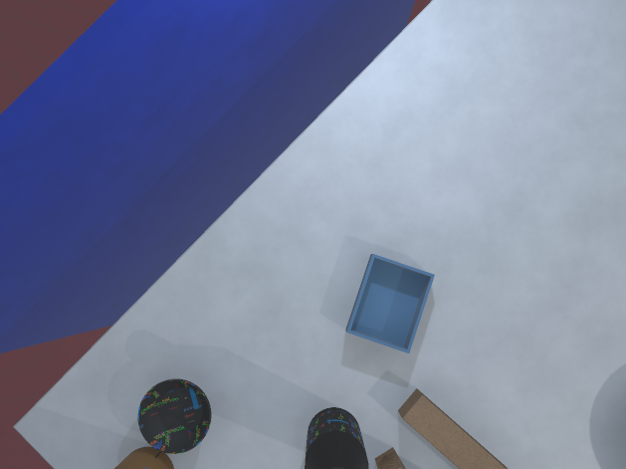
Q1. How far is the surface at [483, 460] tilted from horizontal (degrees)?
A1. Around 0 deg

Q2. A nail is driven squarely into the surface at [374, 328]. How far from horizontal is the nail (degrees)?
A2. Around 90 deg

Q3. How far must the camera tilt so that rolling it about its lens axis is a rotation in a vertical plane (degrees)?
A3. Around 86 deg

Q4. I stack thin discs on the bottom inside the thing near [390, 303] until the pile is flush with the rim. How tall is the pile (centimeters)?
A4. Around 2.9cm

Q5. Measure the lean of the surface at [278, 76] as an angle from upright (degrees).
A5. Around 0 deg

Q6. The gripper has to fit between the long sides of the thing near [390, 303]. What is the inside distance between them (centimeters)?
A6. Around 7.1cm

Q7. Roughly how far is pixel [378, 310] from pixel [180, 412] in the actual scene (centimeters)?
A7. Around 27.3cm

